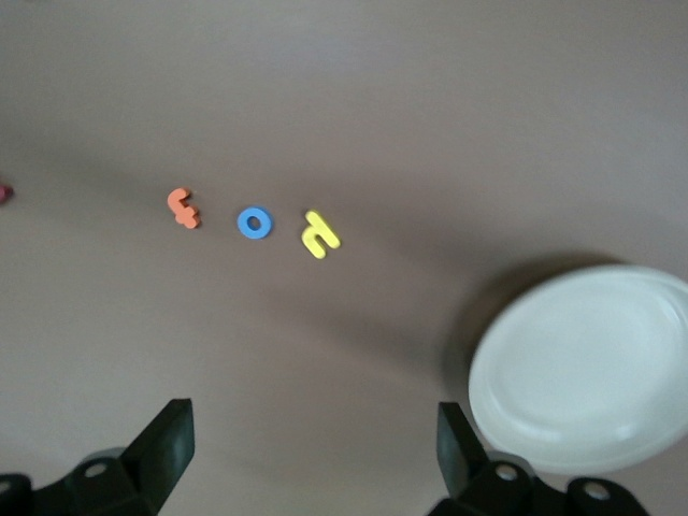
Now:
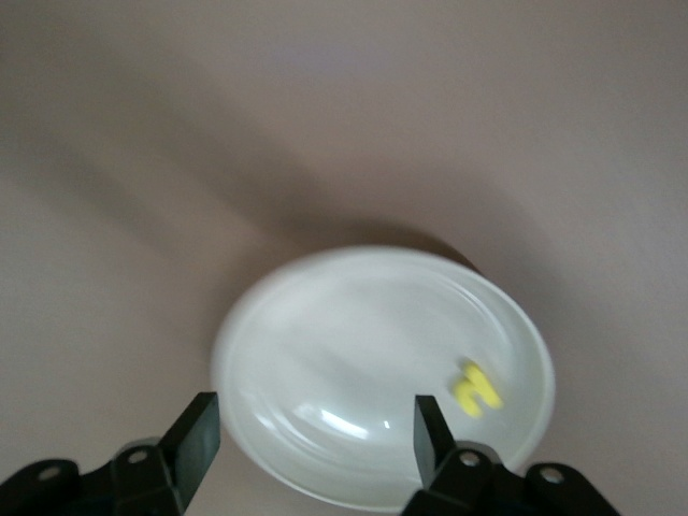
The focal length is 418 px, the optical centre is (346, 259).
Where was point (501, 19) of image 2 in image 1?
[621, 107]
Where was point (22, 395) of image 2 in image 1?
[306, 452]
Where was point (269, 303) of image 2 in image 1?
[496, 333]
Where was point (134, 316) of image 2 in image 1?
[389, 370]
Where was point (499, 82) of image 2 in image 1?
[627, 143]
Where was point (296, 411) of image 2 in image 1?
[521, 407]
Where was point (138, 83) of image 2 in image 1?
[381, 214]
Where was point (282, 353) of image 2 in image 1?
[506, 366]
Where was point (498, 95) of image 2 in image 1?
[628, 151]
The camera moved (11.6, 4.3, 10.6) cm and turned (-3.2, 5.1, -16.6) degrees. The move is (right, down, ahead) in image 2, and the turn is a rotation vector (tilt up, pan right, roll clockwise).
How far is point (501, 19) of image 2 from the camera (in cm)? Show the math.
In image 1: (621, 107)
Lens distortion: small
With the camera's turn undone = (621, 107) rotated by (3.2, -5.1, 16.6) degrees = (608, 167)
Disparity in y = 167 − 19 = 148 px
Pixels from centre = 167 − 259 = -92 px
Depth = (focal length × move down − pixels from centre × move ahead) ÷ disparity = (418 × 4.3 − (-92) × 10.6) ÷ 148 = (1797.4 − (-975.2)) ÷ 148 = 2772.6 ÷ 148 = 18.7 cm
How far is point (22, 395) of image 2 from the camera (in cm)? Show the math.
In image 1: (306, 452)
Lens distortion: small
With the camera's turn undone = (306, 452) rotated by (3.2, -5.1, 16.6) degrees = (220, 403)
Disparity in x = 220 − 22 = 198 px
Pixels from centre = 220 − 346 = -126 px
Depth = (focal length × move right − pixels from centre × move ahead) ÷ disparity = (418 × 11.6 − (-126) × 10.6) ÷ 198 = (4848.8 − (-1335.6)) ÷ 198 = 6184.4 ÷ 198 = 31.2 cm
